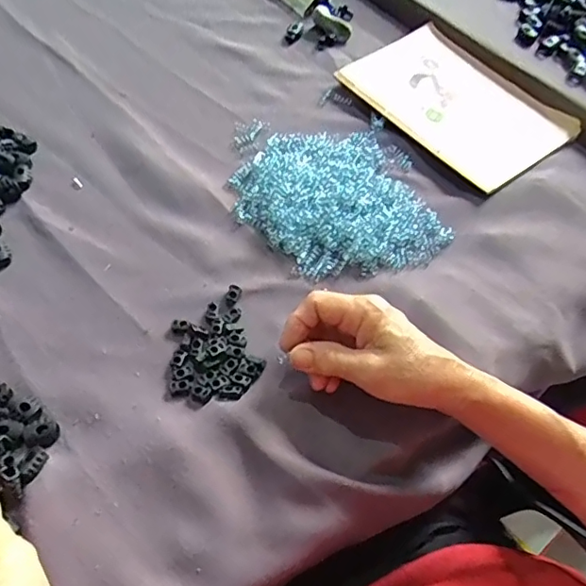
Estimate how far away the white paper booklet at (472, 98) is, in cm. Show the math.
Endpoints: (335, 73), (579, 133)
Actual size ≈ 24.9 cm
Apparent size = √((579 − 335)² + (133 − 73)²) = 251 px
Focal length ≈ 550 px
Depth = focal length × actual size ÷ apparent size = 550 × 24.9 ÷ 251 = 54.6 cm
